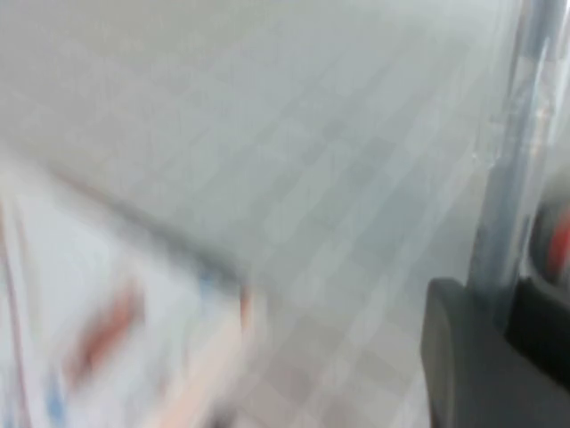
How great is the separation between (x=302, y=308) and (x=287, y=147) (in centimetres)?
16.8

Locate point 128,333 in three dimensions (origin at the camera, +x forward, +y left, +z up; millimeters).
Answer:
(299, 82, -62)

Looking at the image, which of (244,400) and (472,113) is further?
(472,113)

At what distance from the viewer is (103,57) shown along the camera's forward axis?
0.58 meters

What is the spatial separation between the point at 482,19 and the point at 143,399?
52.8cm

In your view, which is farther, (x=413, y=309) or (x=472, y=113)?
(x=472, y=113)

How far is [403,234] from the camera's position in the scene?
0.42 m

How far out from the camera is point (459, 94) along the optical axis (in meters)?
0.53

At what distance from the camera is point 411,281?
394 millimetres

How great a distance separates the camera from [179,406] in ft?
0.96

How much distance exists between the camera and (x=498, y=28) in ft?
1.92

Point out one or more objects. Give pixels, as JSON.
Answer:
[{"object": "slim grey pen", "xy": [513, 160]}]

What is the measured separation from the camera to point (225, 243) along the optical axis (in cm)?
41.9

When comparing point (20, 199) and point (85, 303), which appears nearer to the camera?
point (85, 303)

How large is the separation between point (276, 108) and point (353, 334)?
24.9 centimetres

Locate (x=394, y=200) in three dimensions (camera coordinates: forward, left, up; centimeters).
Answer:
(44.5, -9.6, 1.7)

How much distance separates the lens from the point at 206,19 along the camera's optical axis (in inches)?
24.45

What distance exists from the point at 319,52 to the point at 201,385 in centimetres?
39.5
